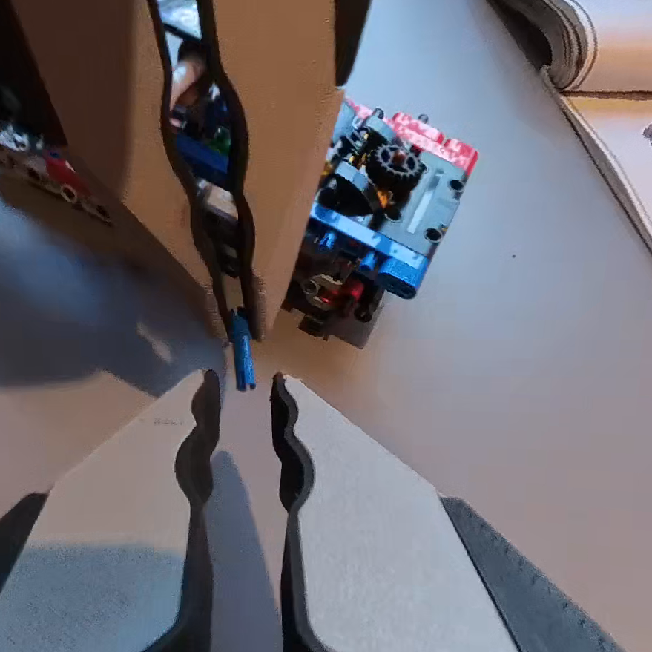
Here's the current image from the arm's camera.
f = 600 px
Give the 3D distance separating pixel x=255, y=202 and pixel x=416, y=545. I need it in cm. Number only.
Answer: 8.8
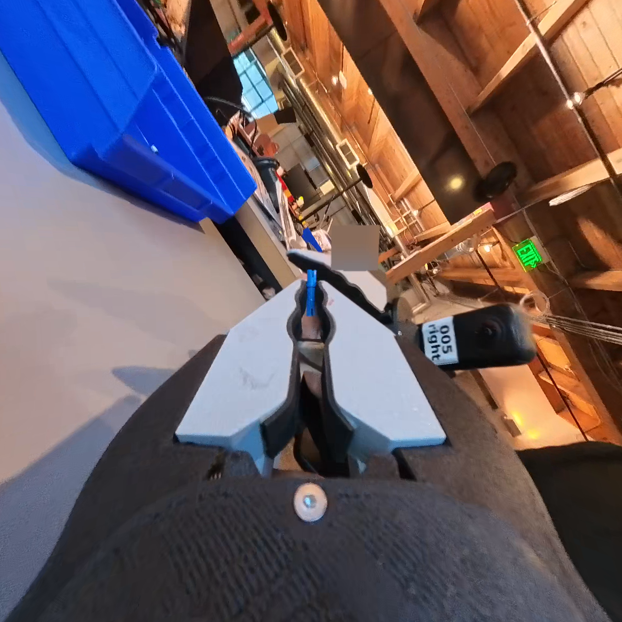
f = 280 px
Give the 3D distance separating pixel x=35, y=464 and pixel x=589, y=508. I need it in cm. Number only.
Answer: 36.3
